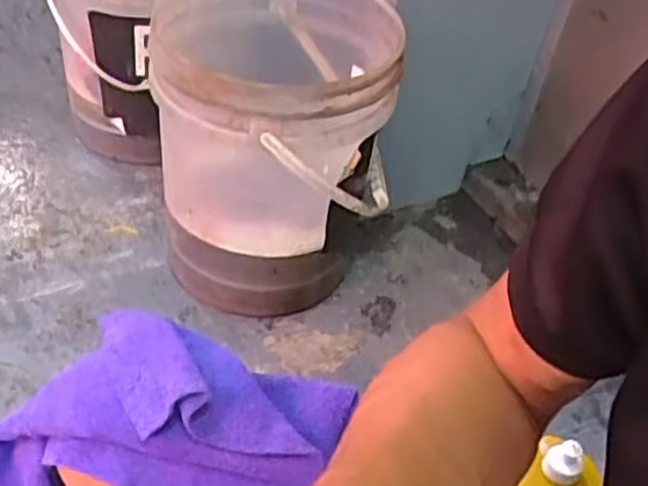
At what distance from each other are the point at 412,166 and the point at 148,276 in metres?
0.462

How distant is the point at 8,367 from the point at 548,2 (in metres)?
0.956

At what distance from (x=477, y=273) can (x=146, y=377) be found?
77.5cm

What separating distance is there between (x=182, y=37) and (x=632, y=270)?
834 mm

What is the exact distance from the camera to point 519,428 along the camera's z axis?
39.4cm

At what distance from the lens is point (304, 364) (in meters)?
1.027

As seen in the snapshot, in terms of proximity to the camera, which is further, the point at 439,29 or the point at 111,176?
the point at 111,176

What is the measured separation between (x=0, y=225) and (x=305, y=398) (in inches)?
30.80

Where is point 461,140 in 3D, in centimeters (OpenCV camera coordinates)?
(22.5, -16.7, 131.1)

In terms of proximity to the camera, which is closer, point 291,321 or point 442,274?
point 291,321

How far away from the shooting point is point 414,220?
51.14 inches

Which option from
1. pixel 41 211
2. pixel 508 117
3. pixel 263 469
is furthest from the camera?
pixel 508 117

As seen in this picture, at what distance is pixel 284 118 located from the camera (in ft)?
2.774

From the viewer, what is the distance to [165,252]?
1.120m

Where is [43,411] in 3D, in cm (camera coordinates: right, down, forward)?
(-18.8, 11.3, 51.4)

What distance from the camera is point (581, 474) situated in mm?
704

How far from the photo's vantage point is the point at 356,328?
3.566 ft

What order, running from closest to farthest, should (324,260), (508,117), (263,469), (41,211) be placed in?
1. (263,469)
2. (324,260)
3. (41,211)
4. (508,117)

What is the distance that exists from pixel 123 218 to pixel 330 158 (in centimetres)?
42.2

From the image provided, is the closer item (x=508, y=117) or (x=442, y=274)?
(x=442, y=274)

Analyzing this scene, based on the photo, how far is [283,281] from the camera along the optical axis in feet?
3.359

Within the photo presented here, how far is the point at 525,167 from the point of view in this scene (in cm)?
133.1

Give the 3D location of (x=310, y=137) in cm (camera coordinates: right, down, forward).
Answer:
(-1.6, -11.6, 87.0)
